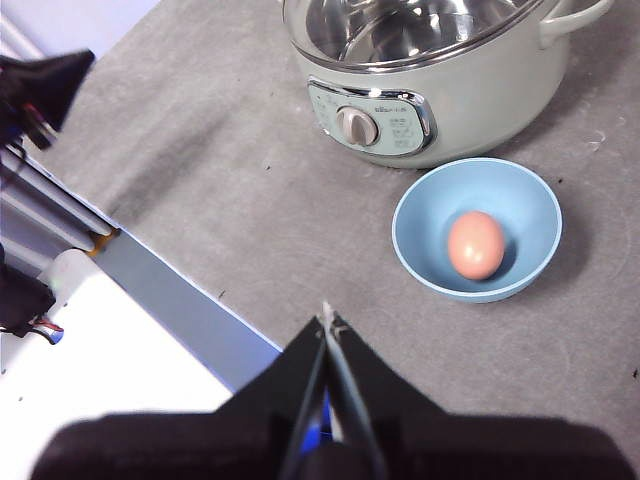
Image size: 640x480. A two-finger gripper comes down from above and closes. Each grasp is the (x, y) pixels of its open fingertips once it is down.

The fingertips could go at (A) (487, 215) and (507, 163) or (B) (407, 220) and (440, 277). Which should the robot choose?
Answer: A

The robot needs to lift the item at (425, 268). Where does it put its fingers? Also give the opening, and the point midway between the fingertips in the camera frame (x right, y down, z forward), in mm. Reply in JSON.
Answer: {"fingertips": [[386, 251], [462, 243]], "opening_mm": 63, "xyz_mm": [79, 8, 377]}

